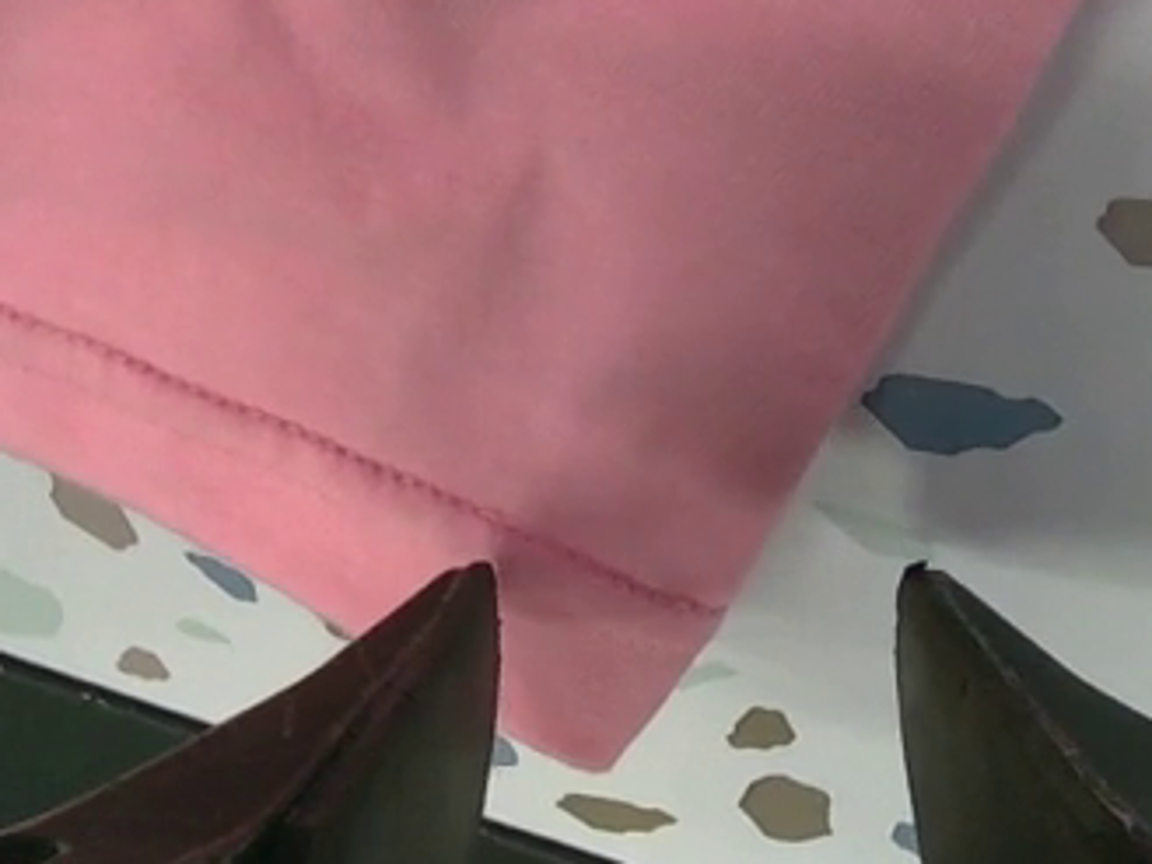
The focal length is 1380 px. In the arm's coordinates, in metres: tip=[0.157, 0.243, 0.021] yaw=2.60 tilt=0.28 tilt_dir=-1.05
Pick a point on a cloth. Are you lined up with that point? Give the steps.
Cloth: pixel (372, 68)
Where the gripper would land: (709, 559)
Error right in the picture ≈ -0.031 m
Error up in the picture ≈ 0.056 m
Picture right, in the arm's axes = (cos(yaw), sin(yaw)) = (cos(2.60), sin(2.60)) = (-0.857, 0.516)
Picture up, in the arm's axes = (-sin(yaw), cos(yaw)) = (-0.516, -0.857)
Move = error right * picture right + error up * picture up = -0.031 * (-0.857, 0.516) + 0.056 * (-0.516, -0.857) = (-0.002, -0.064) m
New position = tip + move = (0.157, 0.243) + (-0.002, -0.064) = (0.155, 0.179) m
Distance to move = sqrt((-0.002)^2 + (-0.064)^2) = 0.064 m
Lined up (within 0.02 m)? 0.064 >= 0.02, so no
